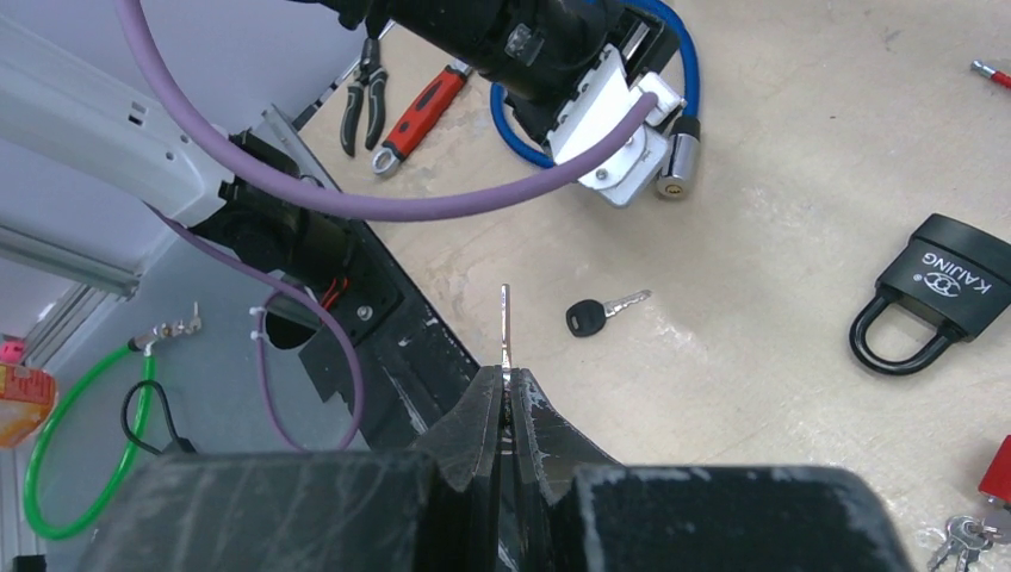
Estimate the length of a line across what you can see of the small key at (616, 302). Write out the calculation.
Actual size ~ 6.0 cm
Edges: (569, 327), (644, 289)
Size in the image = sqrt((644 - 569)**2 + (327 - 289)**2) = 84 px
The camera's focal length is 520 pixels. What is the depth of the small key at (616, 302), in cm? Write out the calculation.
Distance = focal length * actual size / size in the image = 520 * 6.0 / 84 = 37.1 cm
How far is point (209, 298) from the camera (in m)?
0.59
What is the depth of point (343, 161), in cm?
57.5
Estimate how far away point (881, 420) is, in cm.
28.2
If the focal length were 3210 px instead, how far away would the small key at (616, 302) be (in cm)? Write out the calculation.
Distance = focal length * actual size / size in the image = 3210 * 6.0 / 84 = 229.3 cm
